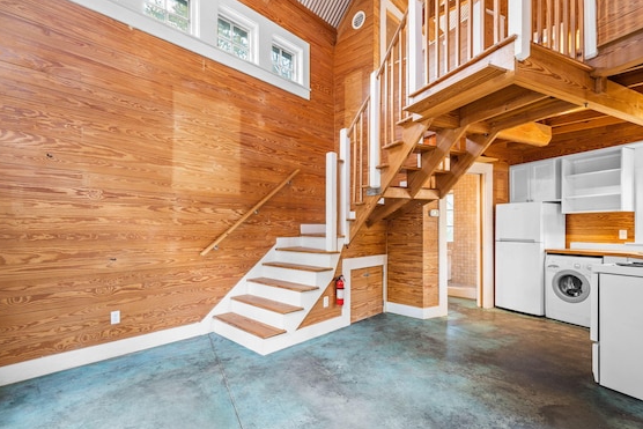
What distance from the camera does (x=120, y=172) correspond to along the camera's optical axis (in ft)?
9.75

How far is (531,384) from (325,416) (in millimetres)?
1654

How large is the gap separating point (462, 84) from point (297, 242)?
2.76 m

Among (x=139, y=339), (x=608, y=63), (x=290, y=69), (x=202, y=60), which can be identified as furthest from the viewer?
(x=290, y=69)

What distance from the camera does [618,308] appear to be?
2347 mm

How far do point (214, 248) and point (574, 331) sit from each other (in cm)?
429

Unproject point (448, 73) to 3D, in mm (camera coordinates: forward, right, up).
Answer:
(2278, 888, 985)

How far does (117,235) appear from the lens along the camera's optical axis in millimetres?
2947

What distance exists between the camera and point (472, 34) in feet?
7.98

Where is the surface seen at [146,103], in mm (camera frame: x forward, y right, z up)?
(3166, -1727, 1085)

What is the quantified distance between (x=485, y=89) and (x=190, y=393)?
2999 mm

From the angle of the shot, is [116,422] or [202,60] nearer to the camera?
[116,422]

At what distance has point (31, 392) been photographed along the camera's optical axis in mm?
2271

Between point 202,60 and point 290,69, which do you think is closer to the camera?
point 202,60

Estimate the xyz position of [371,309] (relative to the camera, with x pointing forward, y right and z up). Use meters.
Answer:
(4.30, 0.68, -1.31)

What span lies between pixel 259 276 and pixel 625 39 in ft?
12.7

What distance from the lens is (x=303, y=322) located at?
129 inches

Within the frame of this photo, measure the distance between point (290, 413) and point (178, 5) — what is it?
13.6ft

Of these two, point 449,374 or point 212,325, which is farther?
point 212,325

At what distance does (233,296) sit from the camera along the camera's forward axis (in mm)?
3696

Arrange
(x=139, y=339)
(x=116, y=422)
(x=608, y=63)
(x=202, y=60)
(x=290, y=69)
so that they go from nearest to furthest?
(x=116, y=422) < (x=608, y=63) < (x=139, y=339) < (x=202, y=60) < (x=290, y=69)

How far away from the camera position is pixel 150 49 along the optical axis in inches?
127

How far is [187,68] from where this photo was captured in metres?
3.46
